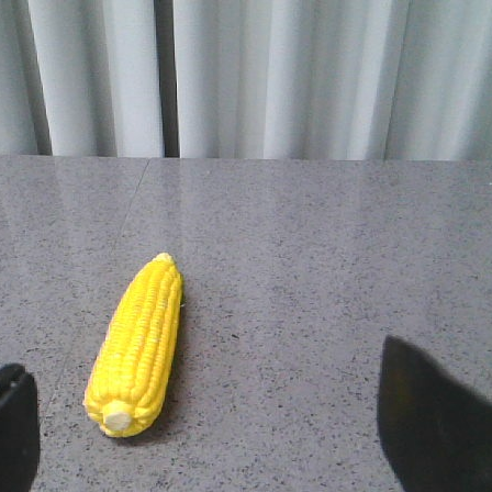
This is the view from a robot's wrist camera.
Q: Would a 0.059 meters slot accommodate the corn at 124,394 widthwise?
A: yes
Q: Need depth of the corn at 124,394 from the camera. (Unit: metres) Just the number.
A: 0.313
